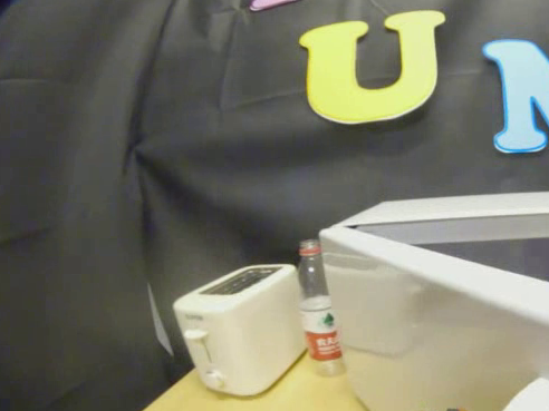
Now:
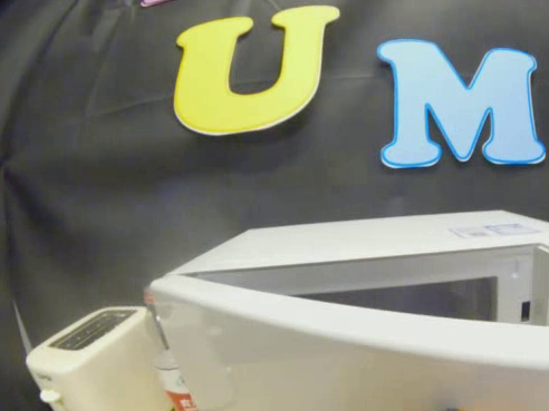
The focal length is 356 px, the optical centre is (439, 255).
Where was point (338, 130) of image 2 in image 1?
[456, 120]
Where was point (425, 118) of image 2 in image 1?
[531, 109]
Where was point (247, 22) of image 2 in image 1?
[362, 26]
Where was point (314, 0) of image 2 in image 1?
[418, 5]
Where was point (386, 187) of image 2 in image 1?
[500, 169]
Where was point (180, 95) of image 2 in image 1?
[313, 89]
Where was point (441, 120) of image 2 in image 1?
[545, 111]
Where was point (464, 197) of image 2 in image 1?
out of view
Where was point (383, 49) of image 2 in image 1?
[488, 48]
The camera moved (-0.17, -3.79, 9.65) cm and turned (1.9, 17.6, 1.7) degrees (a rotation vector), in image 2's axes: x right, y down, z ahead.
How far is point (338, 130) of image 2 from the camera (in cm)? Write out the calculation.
Same point in image 1: (456, 120)
Lens distortion: too large to triangulate
Estimated depth: about 61.0 cm
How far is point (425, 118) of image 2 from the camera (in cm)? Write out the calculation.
Same point in image 1: (531, 109)
Lens distortion: too large to triangulate
Estimated depth: about 66.2 cm
